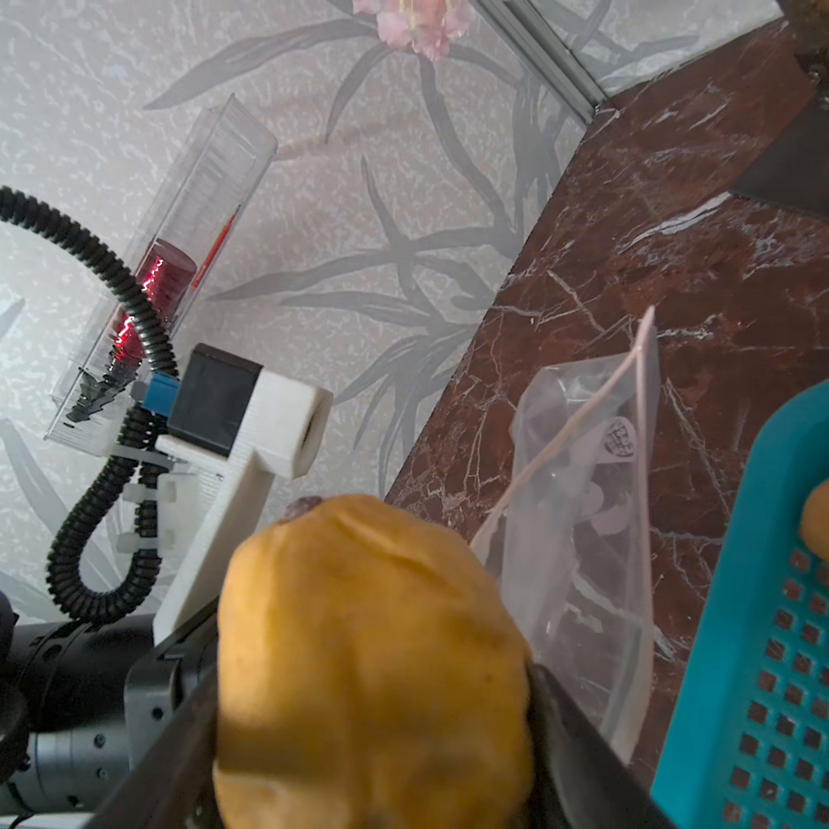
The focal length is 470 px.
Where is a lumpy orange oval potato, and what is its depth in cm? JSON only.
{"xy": [373, 649], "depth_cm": 7.5}
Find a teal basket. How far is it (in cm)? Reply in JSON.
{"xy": [797, 698], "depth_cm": 16.7}
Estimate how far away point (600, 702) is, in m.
0.17
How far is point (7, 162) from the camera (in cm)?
48.1
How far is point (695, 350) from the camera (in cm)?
33.8
